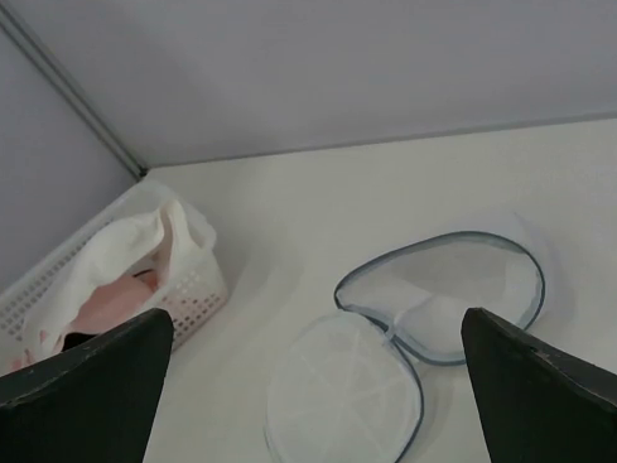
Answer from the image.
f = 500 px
**Distance, point (128, 235) to point (574, 27) in inches? No need to be exact. Digits only.**
23

**What is the depth value of point (110, 181) in inches? No need to be exact. Digits only.**
41

**What's the camera's distance to point (75, 193) in inches? No need to be exact. Digits only.**
38

**Camera distance of point (567, 155) in inches? No need to be exact. Digits only.**
22

**Of point (574, 27) and point (432, 326), which has the smaller depth?**
point (432, 326)

**From where this photo was taken, how far away is point (128, 235) in inches? No need to be exact. Digits only.**
25

**So how far is point (110, 181) from point (567, 155) in inches? No need to be exact. Digits only.**
34

